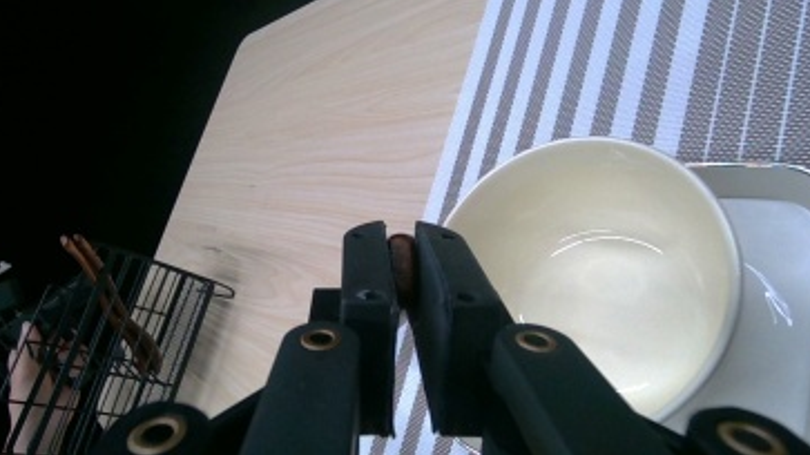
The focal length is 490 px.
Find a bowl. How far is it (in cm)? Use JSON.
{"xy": [601, 259], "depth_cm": 22.8}
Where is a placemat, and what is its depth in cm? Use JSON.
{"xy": [659, 47], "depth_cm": 26.0}
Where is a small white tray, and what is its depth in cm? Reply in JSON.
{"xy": [782, 293], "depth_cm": 18.5}
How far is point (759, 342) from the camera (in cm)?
18.5
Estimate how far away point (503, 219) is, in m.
0.233
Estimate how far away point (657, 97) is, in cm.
25.2
